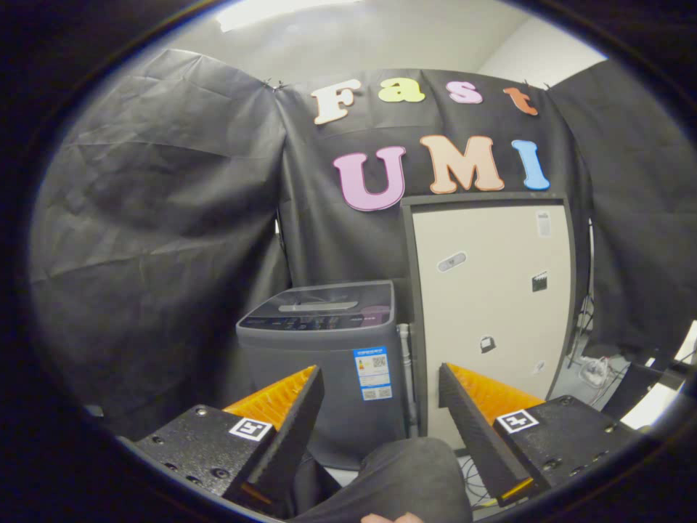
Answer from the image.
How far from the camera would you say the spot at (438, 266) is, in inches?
Roughly 14.9 in.

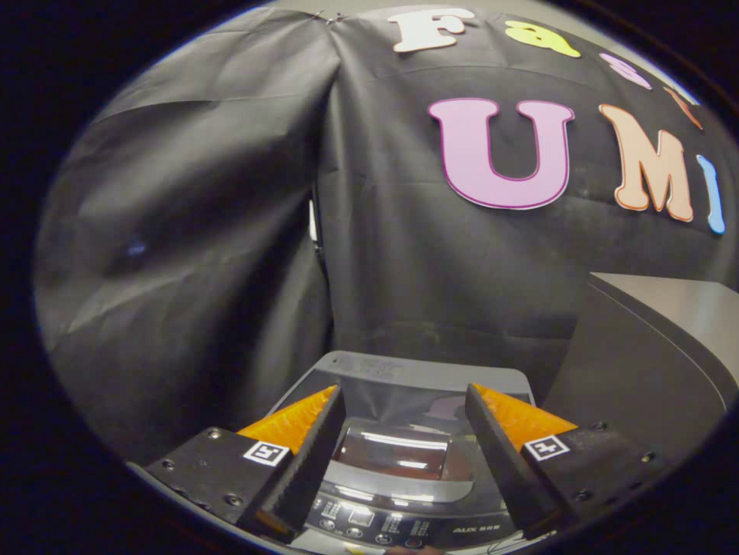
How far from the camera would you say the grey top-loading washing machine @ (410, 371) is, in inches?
Roughly 14.9 in.

